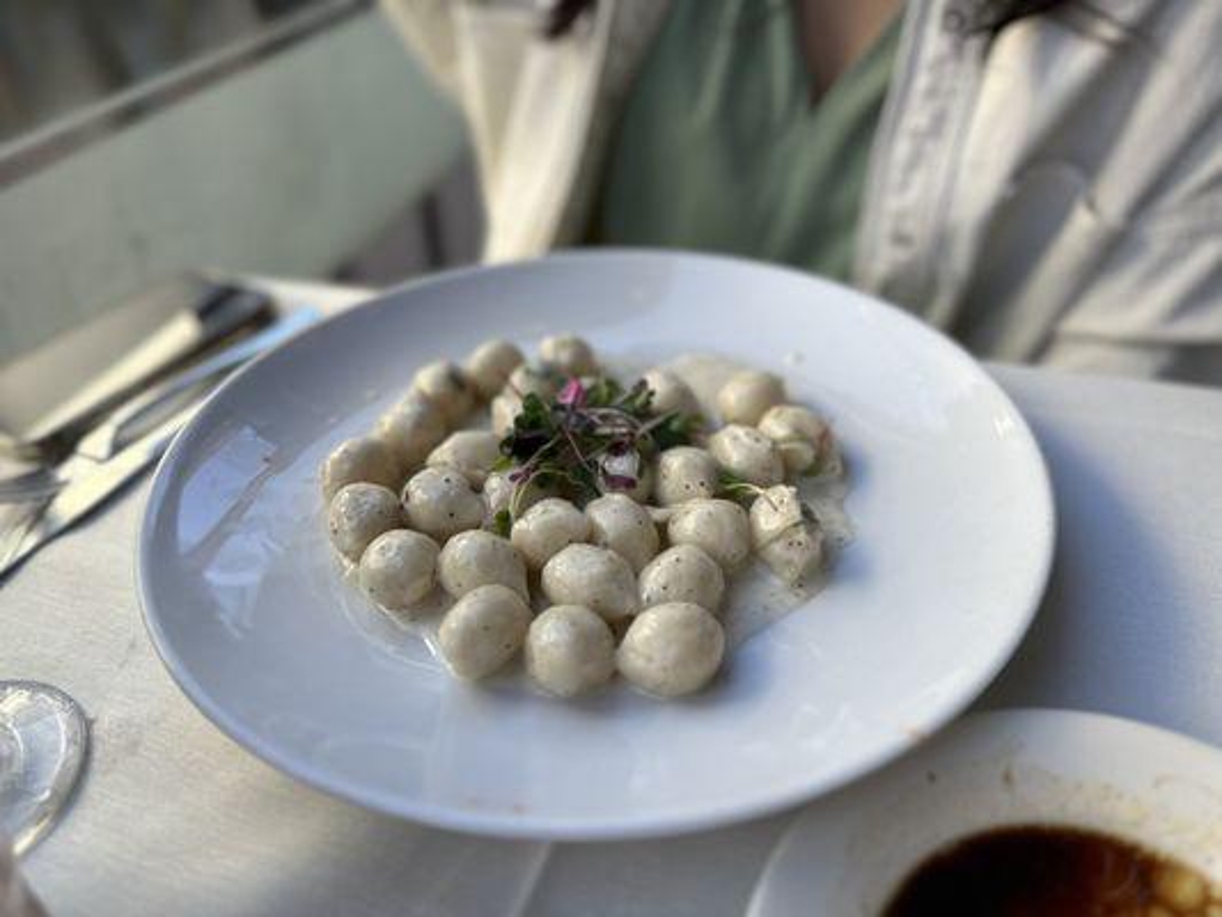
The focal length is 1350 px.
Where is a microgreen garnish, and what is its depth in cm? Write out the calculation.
Location: (588, 441)
Endpoints: (496, 468), (698, 418)
Span in the image = sqrt((698 - 496)^2 + (468 - 418)^2) = 208 px
Physical span: about 6.7 cm
Depth = focal length * physical span / span in the image = 1350 * 6.7 / 208 = 43.5 cm
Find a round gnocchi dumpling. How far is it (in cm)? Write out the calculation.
Location: (670, 649)
Endpoints: (617, 665), (723, 633)
Span in the image = sqrt((723 - 617)^2 + (665 - 633)^2) = 111 px
Physical span: about 2.9 cm
Depth = focal length * physical span / span in the image = 1350 * 2.9 / 111 = 35.3 cm
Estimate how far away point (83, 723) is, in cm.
37.3
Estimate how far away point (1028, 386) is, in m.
0.492
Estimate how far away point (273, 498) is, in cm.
43.4
